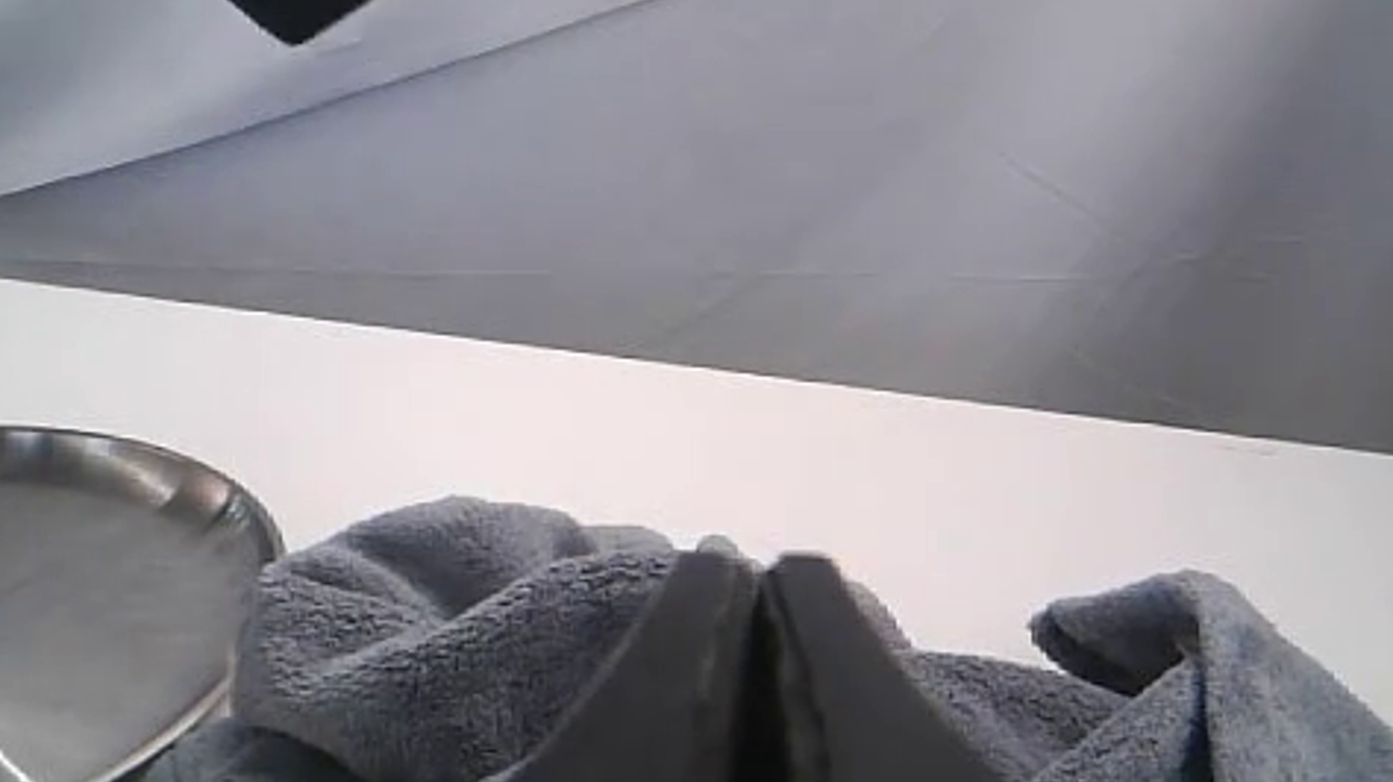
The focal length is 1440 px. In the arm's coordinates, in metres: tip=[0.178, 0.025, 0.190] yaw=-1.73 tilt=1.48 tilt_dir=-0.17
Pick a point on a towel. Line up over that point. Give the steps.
Towel: at (454, 665)
Where the gripper would land: below the image
Gap right in the image: about -0.056 m
Gap up in the image: about 0.186 m
Image right, in the arm's axes = (cos(yaw), sin(yaw)) = (cos(-1.73), sin(-1.73)) = (-0.159, -0.987)
Image up, in the arm's axes = (-sin(yaw), cos(yaw)) = (0.987, -0.159)
Move = gap right * image right + gap up * image up = -0.056 * (-0.159, -0.987) + 0.186 * (0.987, -0.159) = (0.192, 0.026) m
Target = tip + move = (0.178, 0.025) + (0.192, 0.026) = (0.370, 0.051) m
Length of the move = sqrt(0.192^2 + 0.026^2) = 0.194 m
Lined up to begin with (within 0.02 m)? 0.194 >= 0.02, so no
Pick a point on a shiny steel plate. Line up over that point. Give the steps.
Shiny steel plate: at (22, 595)
Where the gripper would land: below the image
Gap right in the image: about -0.221 m
Gap up in the image: about 0.313 m
Image right, in the arm's axes = (cos(yaw), sin(yaw)) = (cos(-1.73), sin(-1.73)) = (-0.159, -0.987)
Image up, in the arm's axes = (-sin(yaw), cos(yaw)) = (0.987, -0.159)
Move = gap right * image right + gap up * image up = -0.221 * (-0.159, -0.987) + 0.313 * (0.987, -0.159) = (0.344, 0.168) m
Target = tip + move = (0.178, 0.025) + (0.344, 0.168) = (0.522, 0.193) m
Length of the move = sqrt(0.344^2 + 0.168^2) = 0.383 m
Lined up to begin with (within 0.02 m)? 0.383 >= 0.02, so no
